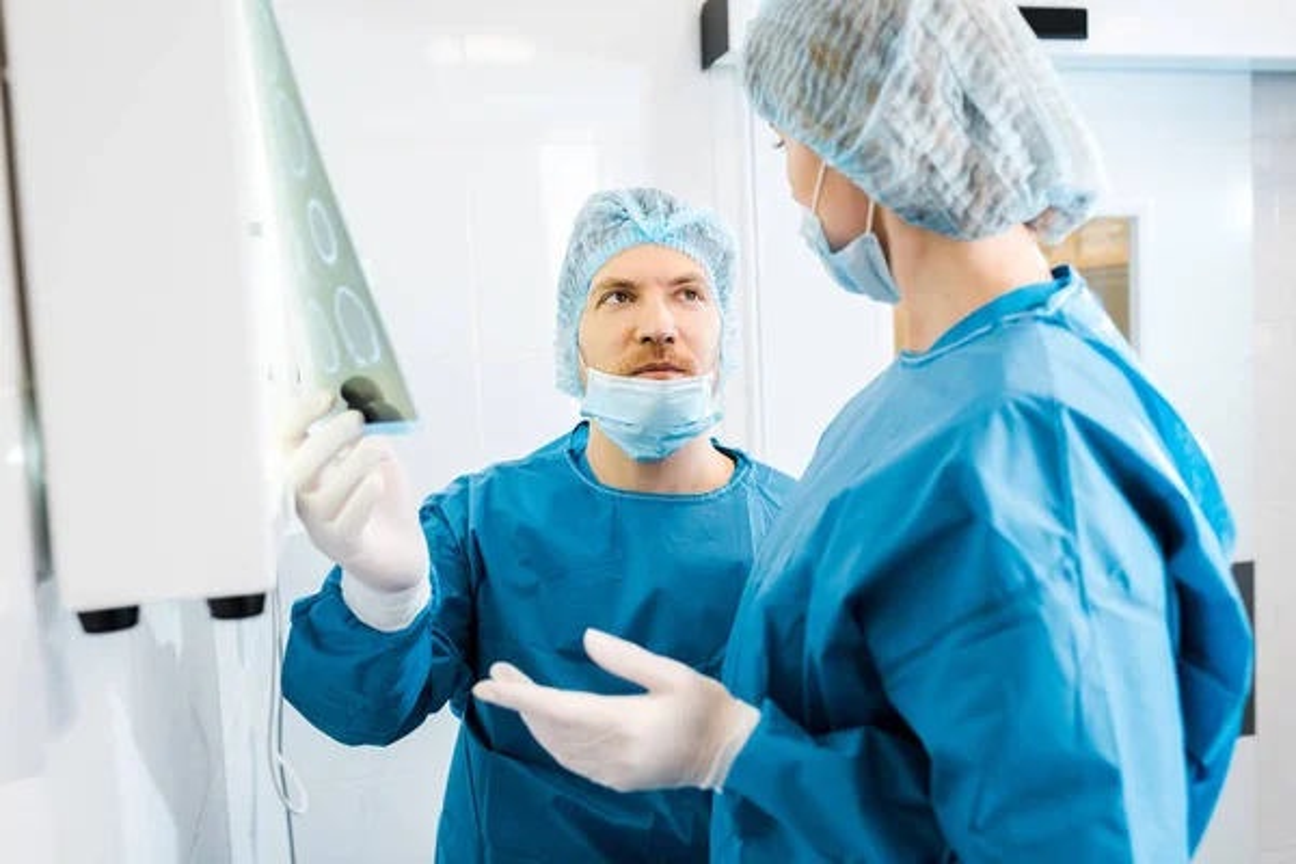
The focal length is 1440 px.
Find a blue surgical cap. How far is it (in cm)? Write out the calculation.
Position in the image: (629, 232)
Endpoints: (558, 303), (720, 221)
Apparent span = sqrt((720 - 558)**2 + (303 - 221)**2) = 182 px
Actual span ~ 17.7 cm
Distance from the camera = focal length * actual span / apparent span = 1440 * 17.7 / 182 = 140.0 cm
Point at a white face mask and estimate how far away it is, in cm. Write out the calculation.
Position in the image: (854, 255)
Endpoints: (811, 201), (893, 305)
Apparent span = sqrt((893 - 811)**2 + (305 - 201)**2) = 132 px
Actual span ~ 10.1 cm
Distance from the camera = focal length * actual span / apparent span = 1440 * 10.1 / 132 = 110.2 cm
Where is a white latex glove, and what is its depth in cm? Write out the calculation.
Position in the image: (631, 722)
Endpoints: (474, 692), (746, 739)
Apparent span = sqrt((746 - 474)**2 + (739 - 692)**2) = 276 px
Actual span ~ 19.1 cm
Distance from the camera = focal length * actual span / apparent span = 1440 * 19.1 / 276 = 99.7 cm
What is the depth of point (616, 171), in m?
1.740
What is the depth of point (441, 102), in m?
1.676
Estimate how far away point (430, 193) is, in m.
1.678
